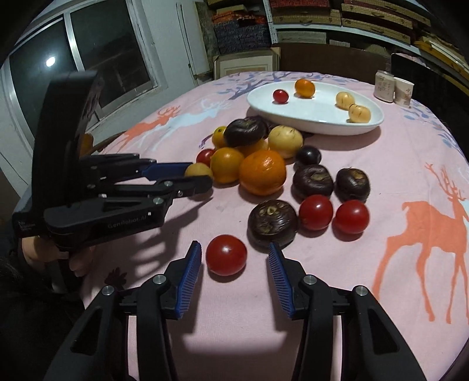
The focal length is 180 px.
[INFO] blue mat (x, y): blue mat not visible
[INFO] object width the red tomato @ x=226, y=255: 3.0cm
